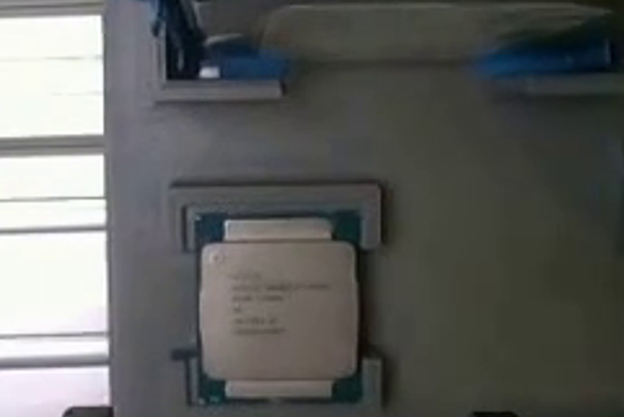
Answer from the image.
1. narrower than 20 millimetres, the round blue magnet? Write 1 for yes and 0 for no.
No round blue magnet visible
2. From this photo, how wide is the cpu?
42 millimetres
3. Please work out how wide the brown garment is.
Not in this picture
